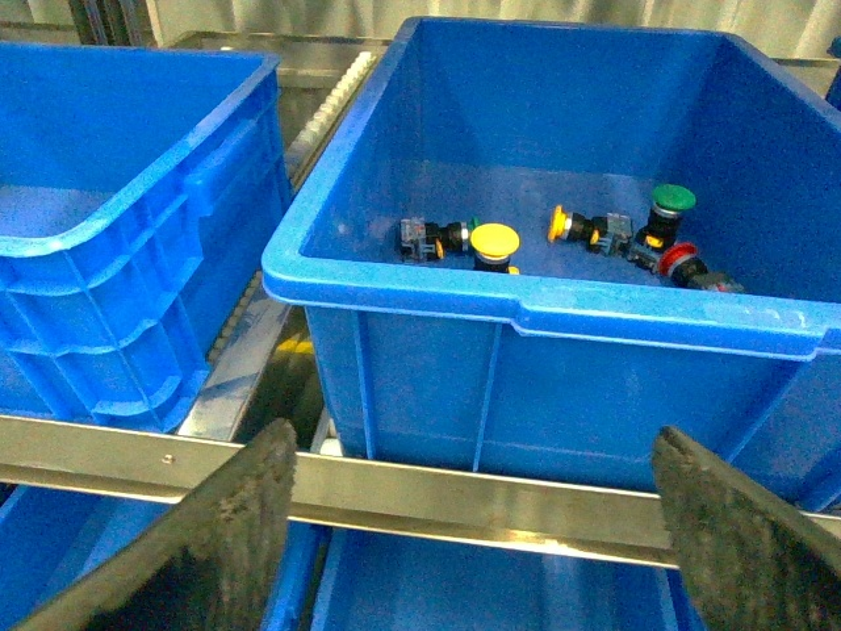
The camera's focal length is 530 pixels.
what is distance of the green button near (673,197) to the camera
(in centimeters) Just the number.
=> 49.5
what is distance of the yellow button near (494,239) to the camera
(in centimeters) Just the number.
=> 43.1
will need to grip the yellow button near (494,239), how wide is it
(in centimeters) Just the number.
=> 4.0
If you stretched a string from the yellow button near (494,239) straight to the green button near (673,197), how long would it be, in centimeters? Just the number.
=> 19.7
